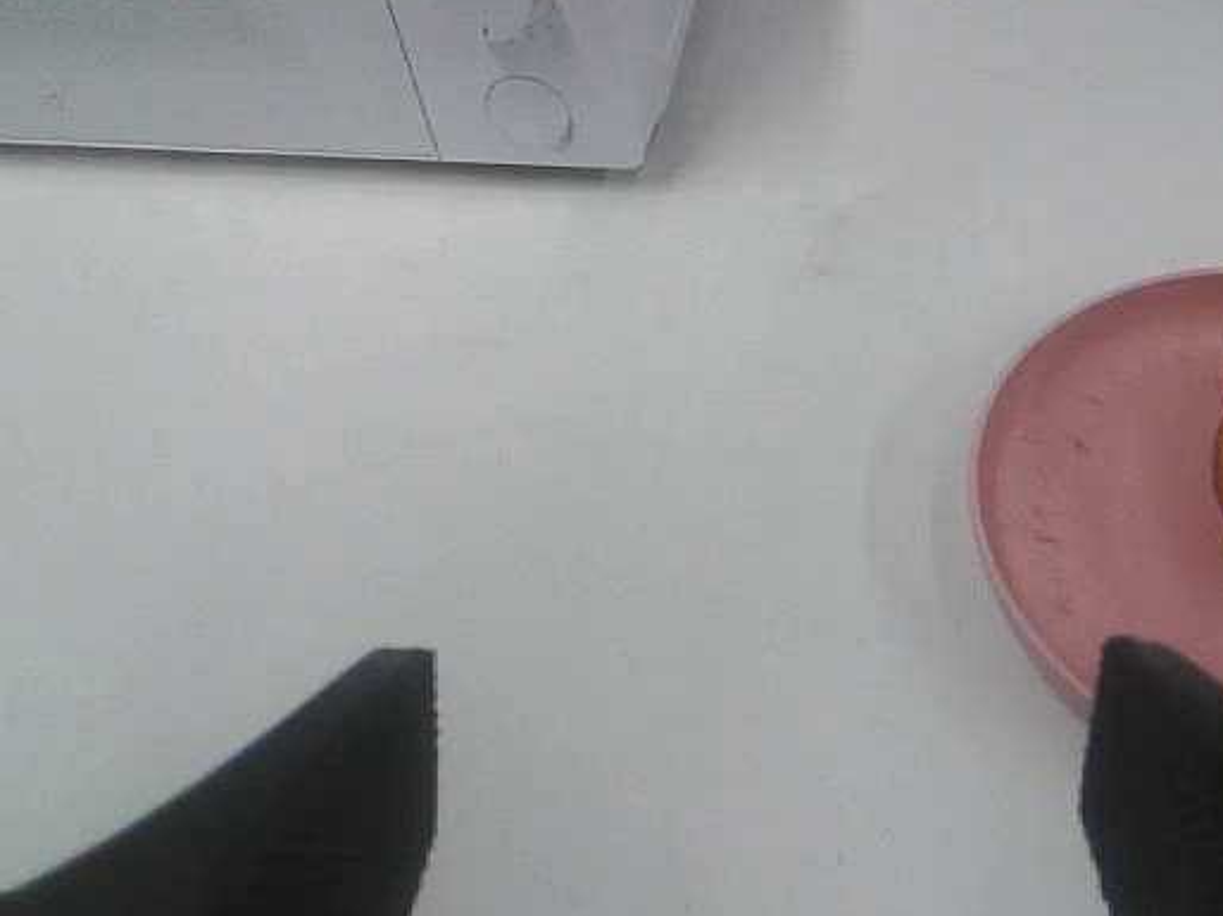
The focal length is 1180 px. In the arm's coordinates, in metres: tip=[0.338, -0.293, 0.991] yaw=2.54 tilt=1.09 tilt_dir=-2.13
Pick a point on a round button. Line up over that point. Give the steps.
Round button: at (527, 108)
Going straight down, the gripper lands: below the picture
Error right in the picture ~ -0.099 m
Error up in the picture ~ 0.359 m
Picture right, in the arm's axes = (cos(yaw), sin(yaw)) = (cos(2.54), sin(2.54)) = (-0.824, 0.566)
Picture up, in the arm's axes = (-sin(yaw), cos(yaw)) = (-0.566, -0.824)
Move = error right * picture right + error up * picture up = -0.099 * (-0.824, 0.566) + 0.359 * (-0.566, -0.824) = (-0.122, -0.352) m
Goal = tip + move = (0.338, -0.293) + (-0.122, -0.352) = (0.216, -0.645) m
Distance to move = sqrt((-0.122)**2 + (-0.352)**2) = 0.373 m
Lined up already (within 0.02 m)? 0.373 >= 0.02, so no
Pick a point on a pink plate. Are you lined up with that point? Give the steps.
Pink plate: at (1102, 538)
Going straight down, the gripper lands: below the picture
Error right in the picture ~ 0.108 m
Error up in the picture ~ 0.181 m
Picture right, in the arm's axes = (cos(yaw), sin(yaw)) = (cos(2.54), sin(2.54)) = (-0.824, 0.566)
Picture up, in the arm's axes = (-sin(yaw), cos(yaw)) = (-0.566, -0.824)
Move = error right * picture right + error up * picture up = 0.108 * (-0.824, 0.566) + 0.181 * (-0.566, -0.824) = (-0.191, -0.088) m
Goal = tip + move = (0.338, -0.293) + (-0.191, -0.088) = (0.147, -0.381) m
Distance to move = sqrt((-0.191)**2 + (-0.088)**2) = 0.210 m
Lined up (within 0.02 m)? 0.210 >= 0.02, so no
